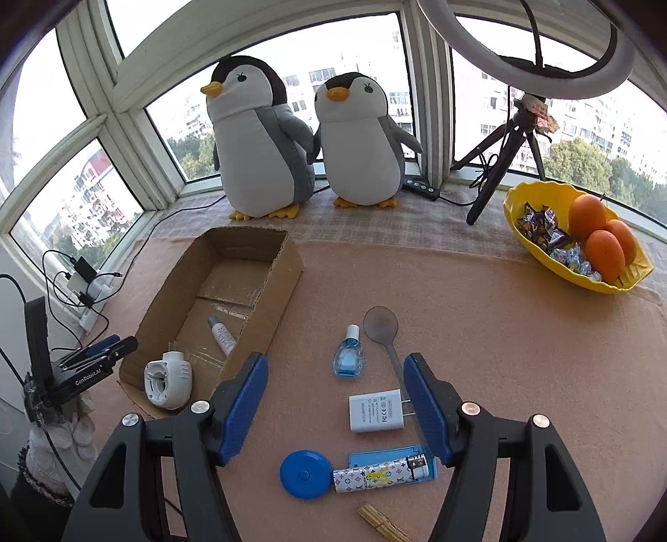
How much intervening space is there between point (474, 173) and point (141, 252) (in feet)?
2.47

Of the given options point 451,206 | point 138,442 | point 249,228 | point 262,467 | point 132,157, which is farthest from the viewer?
point 132,157

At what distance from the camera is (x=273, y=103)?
0.31 metres

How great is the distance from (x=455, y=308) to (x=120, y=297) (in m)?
0.63

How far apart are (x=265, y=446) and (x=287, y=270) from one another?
0.20 meters

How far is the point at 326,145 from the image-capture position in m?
0.34

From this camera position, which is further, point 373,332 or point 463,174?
point 463,174

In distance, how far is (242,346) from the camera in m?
0.23

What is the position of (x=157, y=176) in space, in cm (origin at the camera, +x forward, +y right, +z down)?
(54.2, -49.5, -31.6)

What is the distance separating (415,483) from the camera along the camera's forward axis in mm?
173

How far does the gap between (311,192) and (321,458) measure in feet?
1.28

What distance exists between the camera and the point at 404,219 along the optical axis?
0.36 metres

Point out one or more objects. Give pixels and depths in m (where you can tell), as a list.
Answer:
- blue round tape measure (305, 474): 0.187 m
- wooden clothes peg (380, 525)
- blue case (367, 457): 0.194 m
- patterned lighter (378, 474): 0.174 m
- pink cloth (479, 334): 0.240 m
- grey translucent spoon (380, 328): 0.260 m

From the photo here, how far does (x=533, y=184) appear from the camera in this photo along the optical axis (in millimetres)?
289

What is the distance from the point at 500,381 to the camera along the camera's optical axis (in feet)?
0.68

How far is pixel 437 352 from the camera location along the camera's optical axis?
0.24 m

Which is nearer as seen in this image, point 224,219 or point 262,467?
point 262,467

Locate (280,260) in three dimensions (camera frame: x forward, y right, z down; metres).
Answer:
(0.279, -0.060, -0.033)
